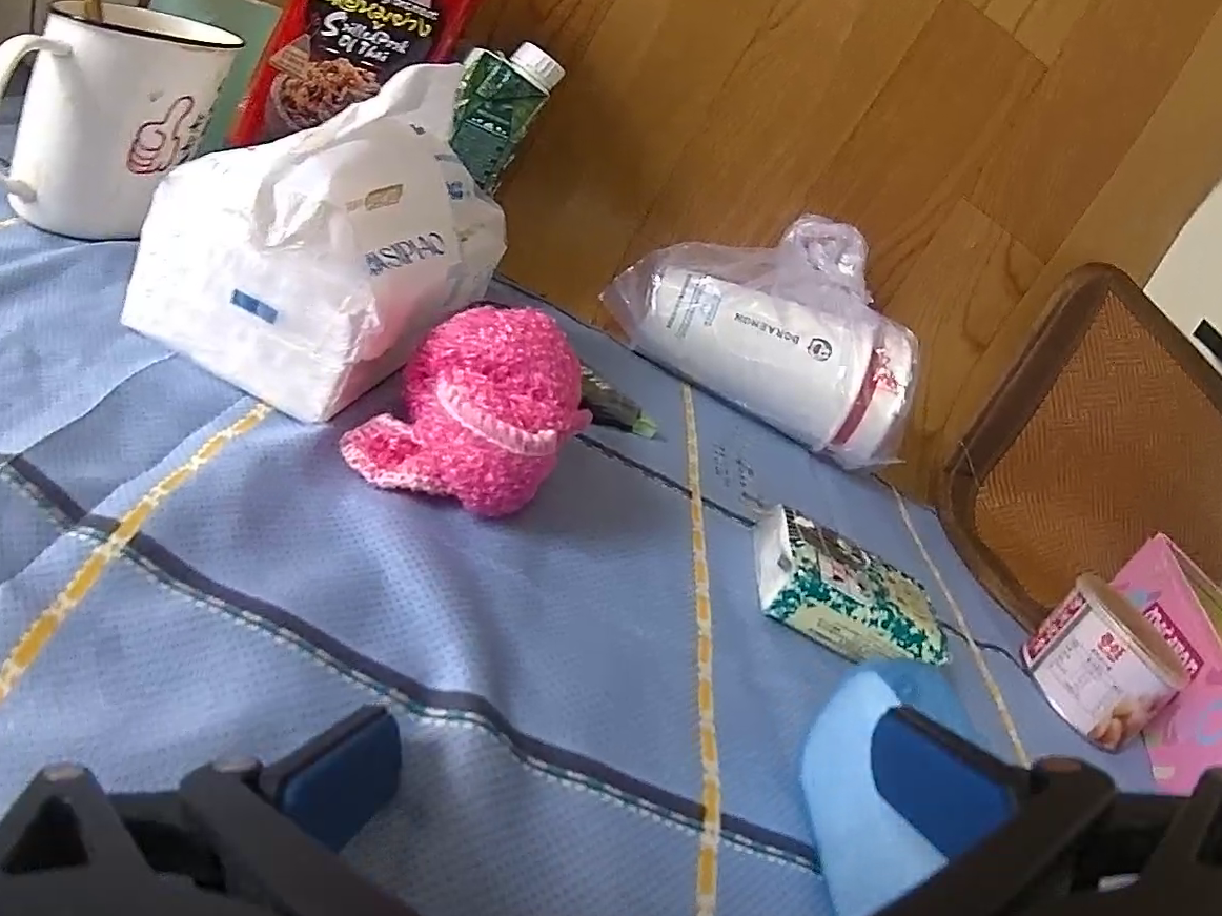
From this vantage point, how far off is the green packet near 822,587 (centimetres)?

Close to 25.8 cm.

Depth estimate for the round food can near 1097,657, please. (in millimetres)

326 mm from the camera.

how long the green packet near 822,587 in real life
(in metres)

It comes to about 0.081 m.

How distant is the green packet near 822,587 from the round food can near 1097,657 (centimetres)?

Around 17.4 cm.

